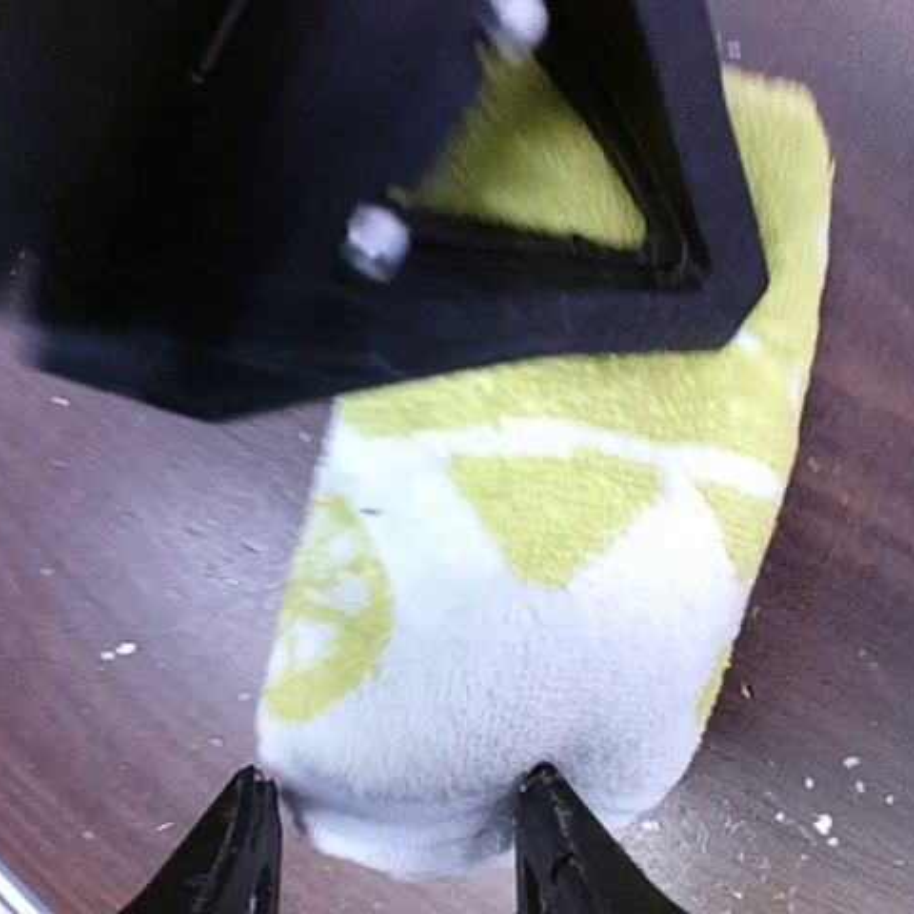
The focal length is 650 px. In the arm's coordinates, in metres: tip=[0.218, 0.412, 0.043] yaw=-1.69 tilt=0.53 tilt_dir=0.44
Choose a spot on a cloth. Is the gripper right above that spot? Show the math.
Cloth: pixel (534, 543)
Spot straight below the gripper: (395, 798)
Error right in the image ≈ 0.021 m
Error up in the image ≈ 0.042 m
Image right, in the arm's axes = (cos(yaw), sin(yaw)) = (cos(-1.69), sin(-1.69)) = (-0.119, -0.993)
Image up, in the arm's axes = (-sin(yaw), cos(yaw)) = (0.993, -0.119)
Move = error right · image right + error up · image up = 0.021 · (-0.119, -0.993) + 0.042 · (0.993, -0.119) = (0.039, -0.026) m
New position = tip + move = (0.218, 0.412) + (0.039, -0.026) = (0.257, 0.386) m
Distance to move = √(0.039² + (-0.026)²) = 0.047 m
Lined up (within 0.02 m)? 0.047 ≥ 0.02, so no
